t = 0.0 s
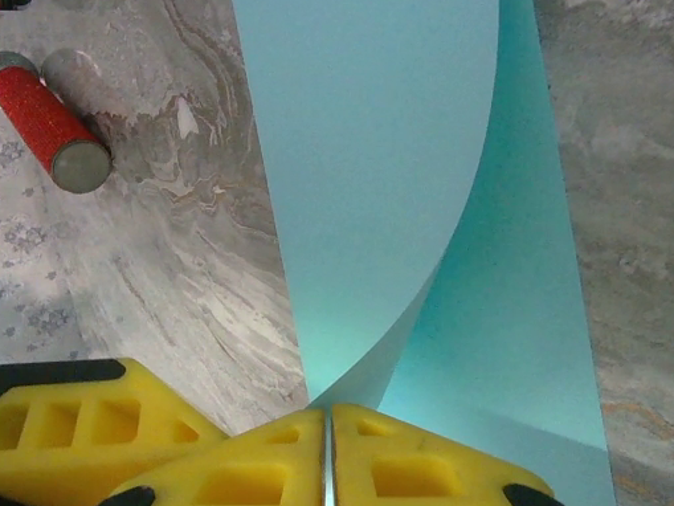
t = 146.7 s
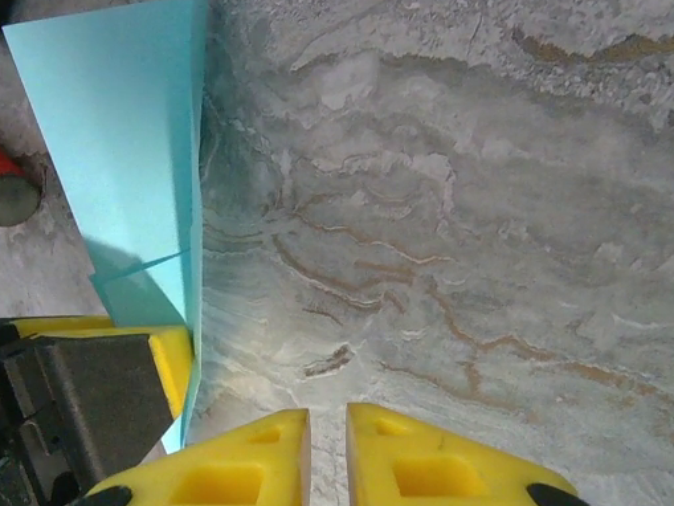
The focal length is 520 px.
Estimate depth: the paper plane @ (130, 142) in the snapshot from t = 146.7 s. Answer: About 0.196 meters
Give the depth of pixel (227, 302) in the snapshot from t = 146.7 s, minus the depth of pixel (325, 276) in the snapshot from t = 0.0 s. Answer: 0.042 meters
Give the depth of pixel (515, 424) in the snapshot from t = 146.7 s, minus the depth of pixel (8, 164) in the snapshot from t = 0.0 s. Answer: -0.517 meters
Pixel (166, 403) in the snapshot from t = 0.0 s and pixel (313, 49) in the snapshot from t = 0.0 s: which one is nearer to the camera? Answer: Pixel (166, 403) in the snapshot from t = 0.0 s
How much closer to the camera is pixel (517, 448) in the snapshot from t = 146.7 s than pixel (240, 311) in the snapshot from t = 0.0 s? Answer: 0.100 meters
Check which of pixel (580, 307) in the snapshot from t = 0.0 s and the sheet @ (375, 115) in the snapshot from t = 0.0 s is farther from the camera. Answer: The sheet @ (375, 115) in the snapshot from t = 0.0 s
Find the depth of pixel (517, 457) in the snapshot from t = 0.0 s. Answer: About 0.123 meters
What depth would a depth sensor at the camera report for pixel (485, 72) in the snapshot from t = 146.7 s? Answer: About 0.134 meters
